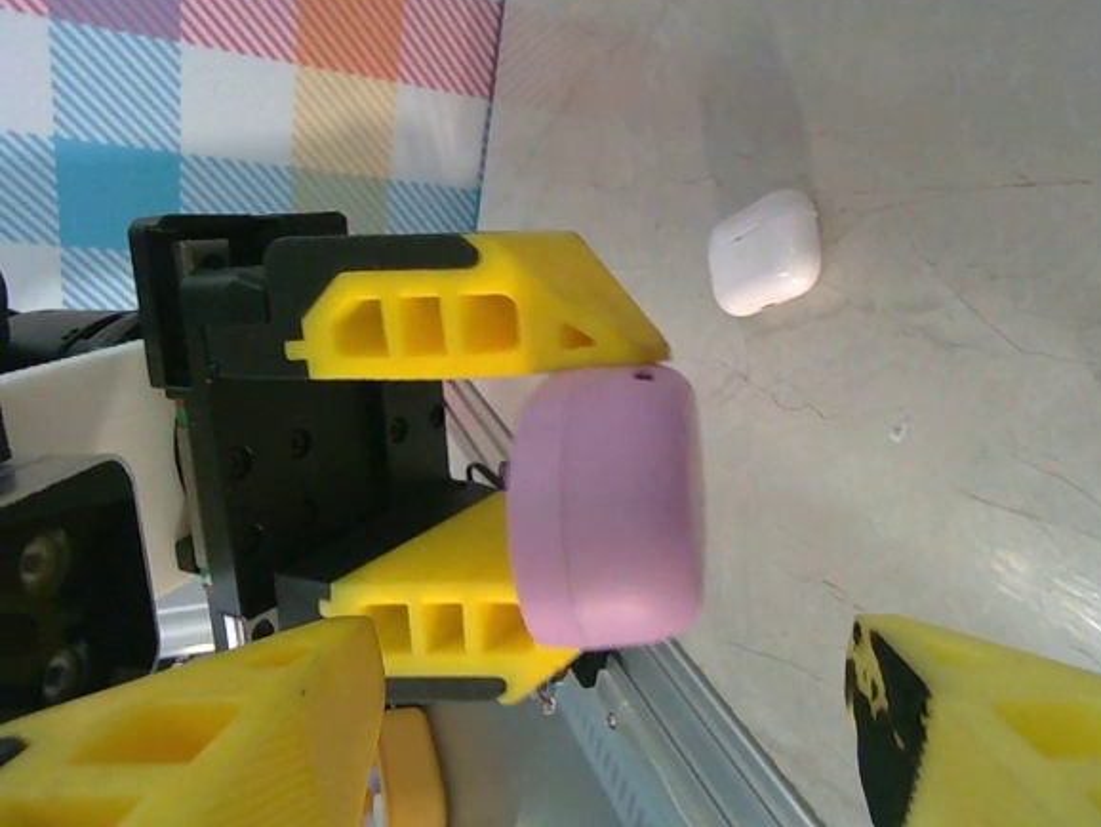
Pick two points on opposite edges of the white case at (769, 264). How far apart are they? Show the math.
Actual size ≈ 4.3 cm
Edge pixels: (747, 208), (784, 301)
Size in pixels = √((784 − 747)² + (301 − 208)²) = 100 px
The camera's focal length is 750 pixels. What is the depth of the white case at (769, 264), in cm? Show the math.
Distance from the camera = focal length × actual size / size in pixels = 750 × 4.3 / 100 = 32.2 cm
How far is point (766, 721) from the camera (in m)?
0.33
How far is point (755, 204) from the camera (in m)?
0.31
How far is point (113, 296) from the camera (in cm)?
64.0
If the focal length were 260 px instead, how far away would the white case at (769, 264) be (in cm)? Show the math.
Distance from the camera = focal length × actual size / size in pixels = 260 × 4.3 / 100 = 11.2 cm
